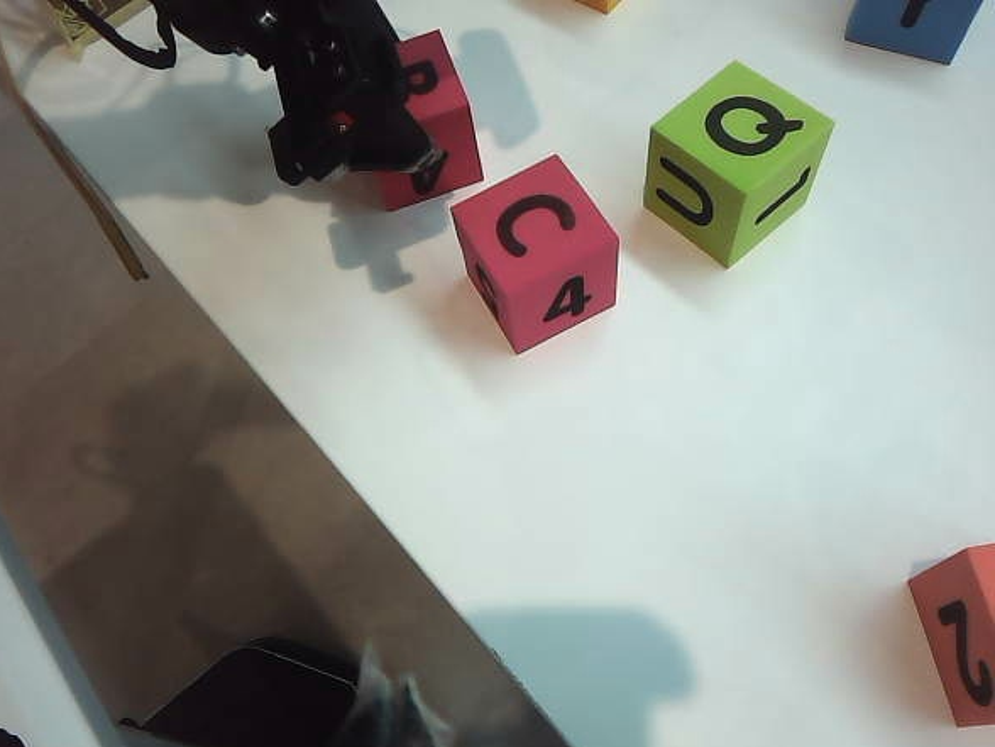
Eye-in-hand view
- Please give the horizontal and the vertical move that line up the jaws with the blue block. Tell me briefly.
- Adjust 21.8 centimetres to the right and 4.3 centimetres up.
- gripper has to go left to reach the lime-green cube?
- no
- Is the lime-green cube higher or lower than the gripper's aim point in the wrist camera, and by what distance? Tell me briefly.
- 0.7 centimetres up in the tool frame.
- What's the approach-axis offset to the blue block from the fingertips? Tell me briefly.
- Still 34.1 centimetres.
